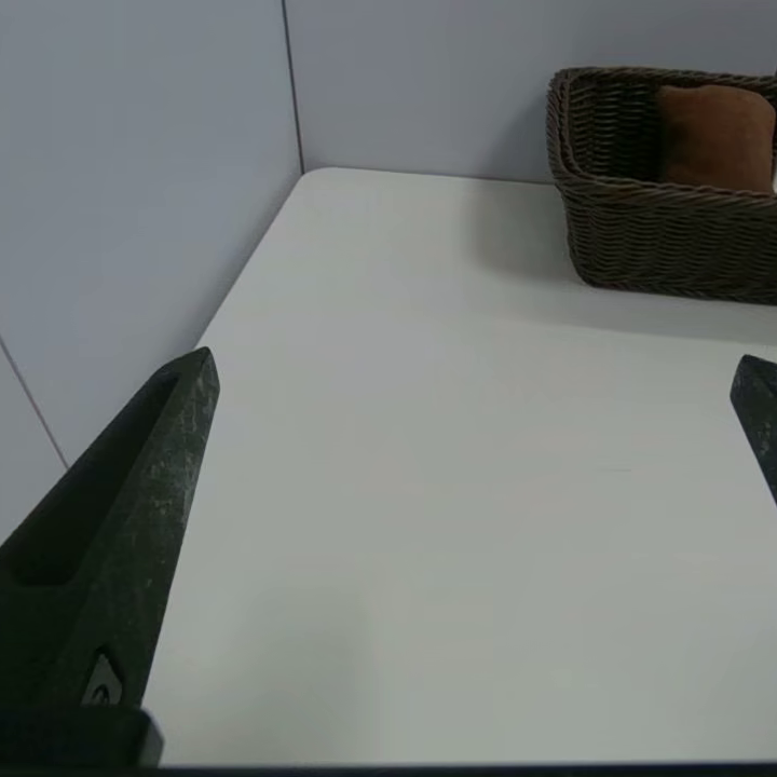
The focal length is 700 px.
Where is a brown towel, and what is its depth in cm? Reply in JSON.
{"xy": [719, 117], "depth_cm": 50.1}
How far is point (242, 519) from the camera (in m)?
0.368
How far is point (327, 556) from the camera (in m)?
0.351
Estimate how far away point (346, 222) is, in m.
0.590
